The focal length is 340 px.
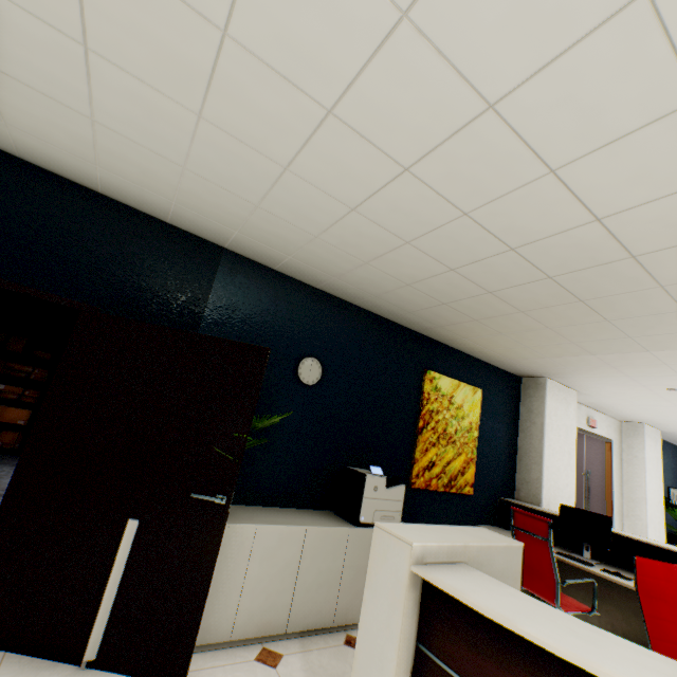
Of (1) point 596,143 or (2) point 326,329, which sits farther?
(2) point 326,329

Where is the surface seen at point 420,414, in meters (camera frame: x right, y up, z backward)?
(1.03, -0.95, -4.24)

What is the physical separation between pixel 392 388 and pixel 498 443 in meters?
2.24

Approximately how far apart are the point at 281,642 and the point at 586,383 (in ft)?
17.1

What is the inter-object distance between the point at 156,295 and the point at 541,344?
4.07 metres

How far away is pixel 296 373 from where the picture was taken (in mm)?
3422

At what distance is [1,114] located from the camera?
2.04m

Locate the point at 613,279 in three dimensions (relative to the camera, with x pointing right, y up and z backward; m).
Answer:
(1.97, 0.42, -2.43)

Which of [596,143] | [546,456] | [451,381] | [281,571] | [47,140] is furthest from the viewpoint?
[546,456]

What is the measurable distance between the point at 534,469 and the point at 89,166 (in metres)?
6.22

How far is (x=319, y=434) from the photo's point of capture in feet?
11.5

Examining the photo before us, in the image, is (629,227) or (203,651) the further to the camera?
(203,651)

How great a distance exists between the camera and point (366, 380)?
3895mm

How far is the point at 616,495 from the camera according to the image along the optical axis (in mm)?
7027

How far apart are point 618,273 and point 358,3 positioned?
7.62ft

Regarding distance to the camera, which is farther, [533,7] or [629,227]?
[629,227]

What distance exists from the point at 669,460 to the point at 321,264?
1133cm

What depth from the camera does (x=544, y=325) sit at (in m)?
3.42

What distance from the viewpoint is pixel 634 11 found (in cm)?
105

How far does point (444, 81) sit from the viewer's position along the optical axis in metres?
1.36

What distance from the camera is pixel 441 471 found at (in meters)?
4.32

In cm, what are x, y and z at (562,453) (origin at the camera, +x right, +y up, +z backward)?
(349, -179, -528)

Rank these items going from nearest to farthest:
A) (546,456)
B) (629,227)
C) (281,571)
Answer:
(629,227), (281,571), (546,456)
